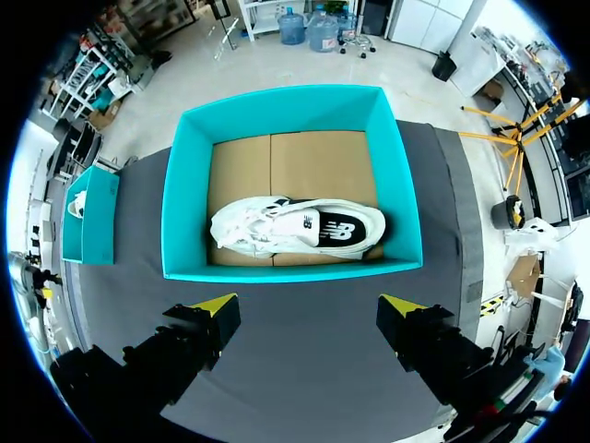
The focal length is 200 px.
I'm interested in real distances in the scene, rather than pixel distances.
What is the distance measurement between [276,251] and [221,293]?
18.4 cm

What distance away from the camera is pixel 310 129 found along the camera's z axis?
0.380m

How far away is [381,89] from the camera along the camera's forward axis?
255 mm

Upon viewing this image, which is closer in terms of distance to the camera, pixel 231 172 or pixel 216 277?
pixel 216 277

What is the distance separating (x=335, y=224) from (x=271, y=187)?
151mm

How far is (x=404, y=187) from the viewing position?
24.9 cm

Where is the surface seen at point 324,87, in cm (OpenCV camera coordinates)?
(2.5, -22.8, 25.6)

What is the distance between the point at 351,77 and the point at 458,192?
154.1 cm

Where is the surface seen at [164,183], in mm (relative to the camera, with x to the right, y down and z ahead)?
(-378, -114, 392)

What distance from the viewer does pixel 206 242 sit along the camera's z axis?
14.33 inches

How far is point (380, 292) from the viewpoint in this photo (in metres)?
0.349

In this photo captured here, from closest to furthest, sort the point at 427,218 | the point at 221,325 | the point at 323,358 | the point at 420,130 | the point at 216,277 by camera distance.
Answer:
the point at 221,325 < the point at 216,277 < the point at 323,358 < the point at 427,218 < the point at 420,130

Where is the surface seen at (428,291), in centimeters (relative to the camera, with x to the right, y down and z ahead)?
(25.5, 13.8, 34.5)

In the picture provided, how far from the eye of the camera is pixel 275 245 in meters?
0.270

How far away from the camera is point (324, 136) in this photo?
1.261 ft

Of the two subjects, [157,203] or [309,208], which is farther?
[157,203]

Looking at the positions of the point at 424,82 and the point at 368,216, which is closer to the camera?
the point at 368,216

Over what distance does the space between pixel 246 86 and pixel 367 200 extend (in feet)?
5.474

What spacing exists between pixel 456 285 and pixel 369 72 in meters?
1.865

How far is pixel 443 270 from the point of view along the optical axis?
0.349 m

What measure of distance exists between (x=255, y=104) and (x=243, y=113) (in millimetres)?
32

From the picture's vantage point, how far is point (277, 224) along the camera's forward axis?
0.908 ft

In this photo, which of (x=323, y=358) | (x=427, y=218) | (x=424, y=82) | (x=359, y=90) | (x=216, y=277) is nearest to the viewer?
(x=216, y=277)
